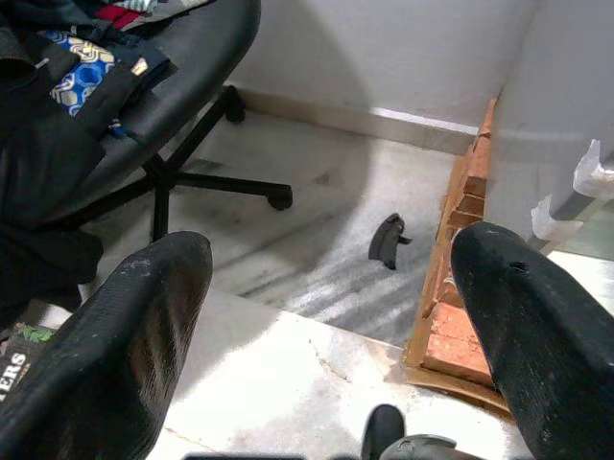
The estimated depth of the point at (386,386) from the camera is 72.7 cm.
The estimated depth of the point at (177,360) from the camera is 8.2 cm.
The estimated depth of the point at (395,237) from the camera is 85.6 cm.
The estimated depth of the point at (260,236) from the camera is 90.1 cm.
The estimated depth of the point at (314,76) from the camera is 88.3 cm.
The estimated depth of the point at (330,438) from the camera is 69.9 cm.
